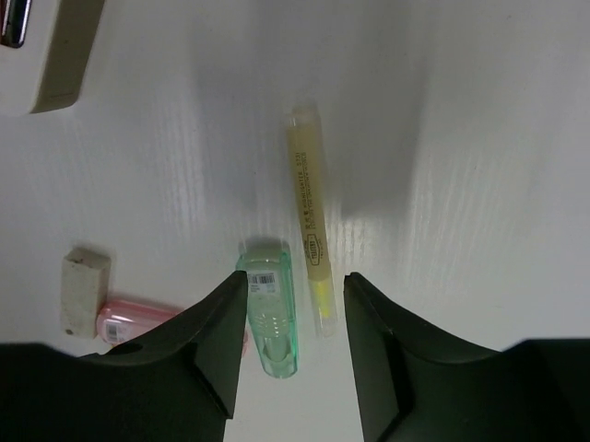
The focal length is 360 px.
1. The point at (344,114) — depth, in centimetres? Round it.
15cm
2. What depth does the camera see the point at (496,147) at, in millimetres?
155mm
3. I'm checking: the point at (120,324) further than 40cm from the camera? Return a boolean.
False
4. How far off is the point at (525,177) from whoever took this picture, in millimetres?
160mm
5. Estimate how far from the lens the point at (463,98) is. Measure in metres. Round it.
0.15m
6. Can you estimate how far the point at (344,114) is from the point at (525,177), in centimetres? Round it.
9cm
